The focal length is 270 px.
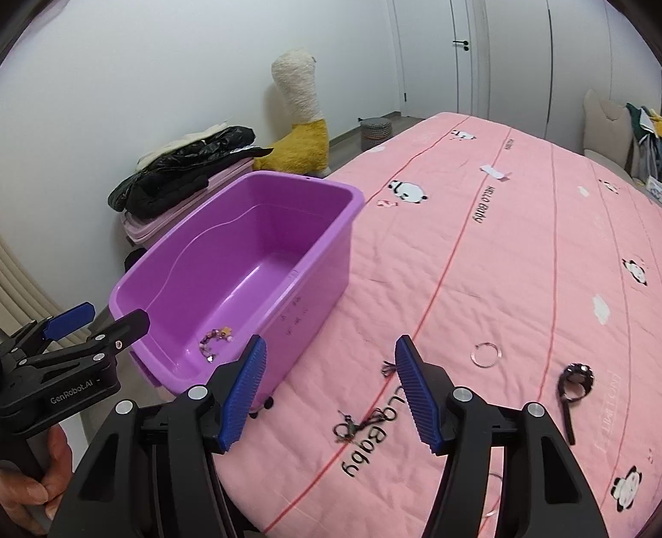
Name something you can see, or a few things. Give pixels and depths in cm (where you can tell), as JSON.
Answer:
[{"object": "small clasped charm", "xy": [350, 425], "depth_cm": 31.7}, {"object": "pink bedspread", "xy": [500, 254], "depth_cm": 48.4}, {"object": "thin silver ring", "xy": [486, 353]}, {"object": "black watch", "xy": [575, 385]}]

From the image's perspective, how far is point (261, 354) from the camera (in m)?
0.113

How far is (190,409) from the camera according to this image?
0.226 ft

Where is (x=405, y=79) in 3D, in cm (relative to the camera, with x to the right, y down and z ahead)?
(83.4, -213.9, 233.0)

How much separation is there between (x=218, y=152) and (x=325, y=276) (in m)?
1.041

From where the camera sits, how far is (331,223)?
17.23 inches

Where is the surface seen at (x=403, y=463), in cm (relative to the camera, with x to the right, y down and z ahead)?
(9.7, 25.6, 27.1)

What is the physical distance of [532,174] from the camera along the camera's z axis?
0.692m

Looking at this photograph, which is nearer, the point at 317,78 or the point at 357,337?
the point at 357,337

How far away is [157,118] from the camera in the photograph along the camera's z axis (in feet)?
3.429

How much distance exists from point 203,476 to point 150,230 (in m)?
1.095

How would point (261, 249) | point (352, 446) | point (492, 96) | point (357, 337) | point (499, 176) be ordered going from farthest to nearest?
point (492, 96)
point (499, 176)
point (261, 249)
point (357, 337)
point (352, 446)

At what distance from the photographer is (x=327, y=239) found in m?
0.306

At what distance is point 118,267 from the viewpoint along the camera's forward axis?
3.971 feet

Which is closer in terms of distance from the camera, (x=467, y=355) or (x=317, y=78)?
(x=467, y=355)

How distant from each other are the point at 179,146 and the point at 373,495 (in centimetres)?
139.6

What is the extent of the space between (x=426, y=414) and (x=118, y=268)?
173.6cm

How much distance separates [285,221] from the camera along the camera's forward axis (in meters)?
0.497
